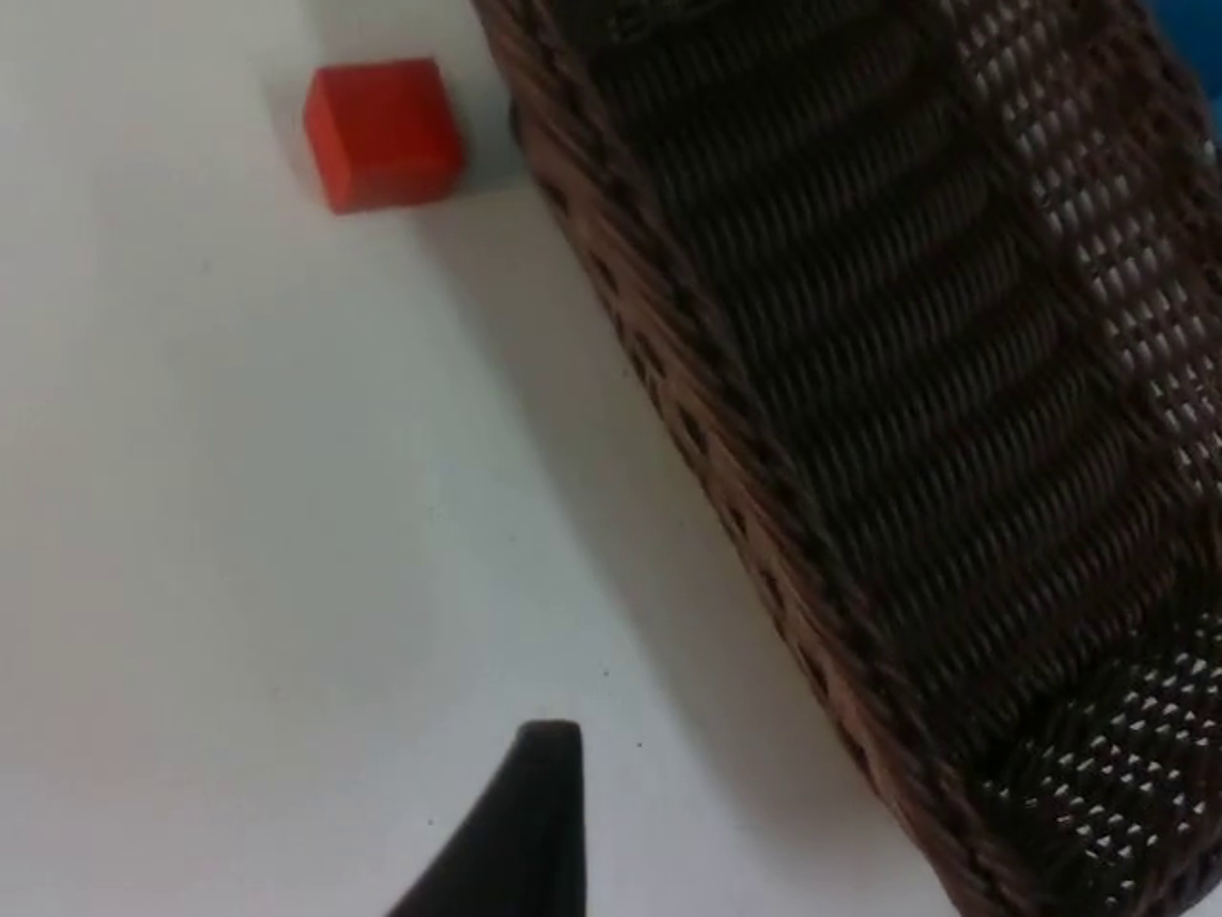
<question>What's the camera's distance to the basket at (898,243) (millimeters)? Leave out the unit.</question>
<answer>356</answer>
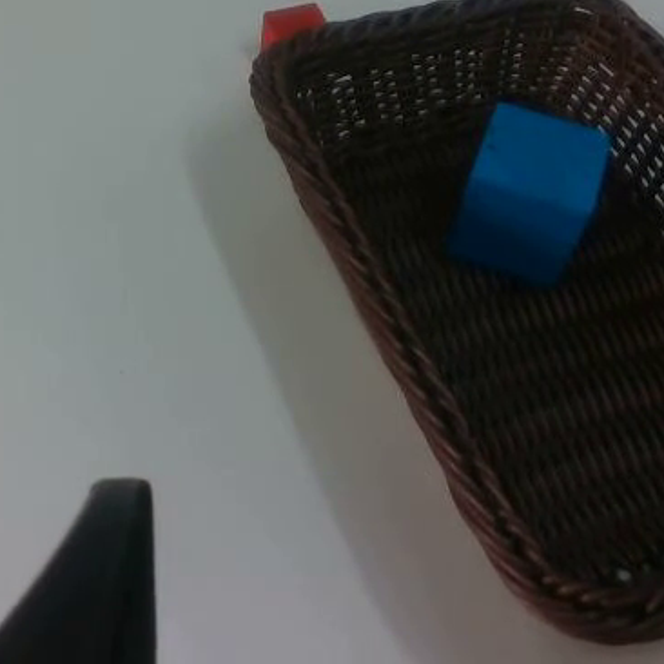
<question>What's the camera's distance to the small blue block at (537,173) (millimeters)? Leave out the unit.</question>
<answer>459</answer>
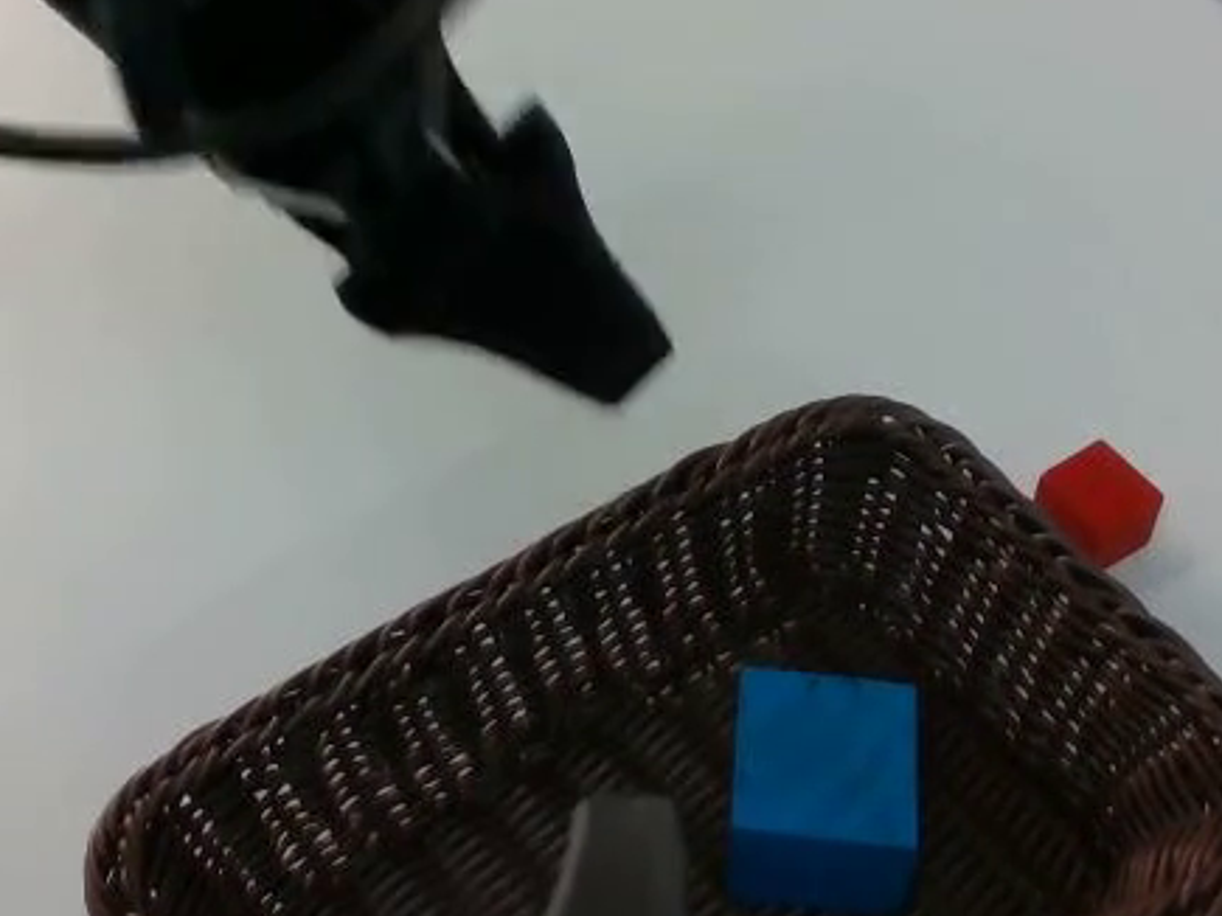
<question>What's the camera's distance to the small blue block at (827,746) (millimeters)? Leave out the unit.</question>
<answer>472</answer>
